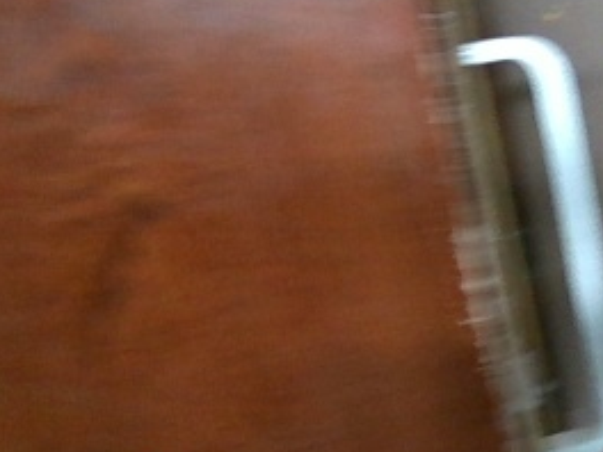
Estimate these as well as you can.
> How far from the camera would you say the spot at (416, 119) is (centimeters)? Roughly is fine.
From the lens, the spot at (416, 119) is about 26 cm away.
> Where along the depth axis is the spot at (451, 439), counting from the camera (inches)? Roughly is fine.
The depth of the spot at (451, 439) is 11 in.
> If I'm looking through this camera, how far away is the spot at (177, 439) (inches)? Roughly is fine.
Seen from the camera, the spot at (177, 439) lies at a depth of 12 in.
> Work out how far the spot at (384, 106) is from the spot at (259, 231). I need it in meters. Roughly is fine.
As the crow flies, the spot at (384, 106) to the spot at (259, 231) is 0.06 m.
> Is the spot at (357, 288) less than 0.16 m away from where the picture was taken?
No
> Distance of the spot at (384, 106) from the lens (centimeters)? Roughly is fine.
From the lens, the spot at (384, 106) is about 26 cm away.
